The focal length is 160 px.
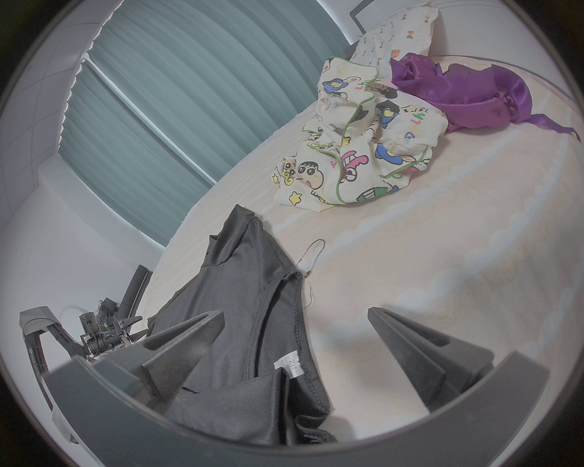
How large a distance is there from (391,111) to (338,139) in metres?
0.080

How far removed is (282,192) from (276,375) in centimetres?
23.5

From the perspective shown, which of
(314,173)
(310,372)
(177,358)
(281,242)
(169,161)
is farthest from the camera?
(169,161)

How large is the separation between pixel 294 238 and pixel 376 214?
0.100 meters

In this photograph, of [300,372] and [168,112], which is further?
[168,112]

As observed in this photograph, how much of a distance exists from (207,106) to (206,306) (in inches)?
61.48

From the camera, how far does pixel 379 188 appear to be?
139 mm

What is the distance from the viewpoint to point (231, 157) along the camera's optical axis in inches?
54.46

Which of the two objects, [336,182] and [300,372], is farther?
[336,182]

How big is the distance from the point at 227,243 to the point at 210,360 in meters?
0.204

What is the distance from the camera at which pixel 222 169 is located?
4.766 feet

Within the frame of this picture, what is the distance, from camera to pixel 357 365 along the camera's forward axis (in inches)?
3.28

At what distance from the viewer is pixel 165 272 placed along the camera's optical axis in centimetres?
62.0

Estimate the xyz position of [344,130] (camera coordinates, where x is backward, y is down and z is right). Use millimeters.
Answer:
(-171, -129, 66)

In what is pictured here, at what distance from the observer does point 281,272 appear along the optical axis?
160 mm

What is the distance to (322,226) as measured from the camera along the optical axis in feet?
0.592

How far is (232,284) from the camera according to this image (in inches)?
8.55

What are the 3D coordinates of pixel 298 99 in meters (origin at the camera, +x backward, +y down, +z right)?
(-1.092, -1.133, 0.060)

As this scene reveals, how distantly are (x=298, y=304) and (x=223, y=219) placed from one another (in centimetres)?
38.7

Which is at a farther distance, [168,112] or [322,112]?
[168,112]

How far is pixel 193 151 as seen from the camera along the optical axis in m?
1.278

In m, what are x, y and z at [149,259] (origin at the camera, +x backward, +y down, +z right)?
(-1.830, 0.384, -2.109)

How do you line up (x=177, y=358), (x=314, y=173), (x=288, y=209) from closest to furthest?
(x=177, y=358)
(x=314, y=173)
(x=288, y=209)
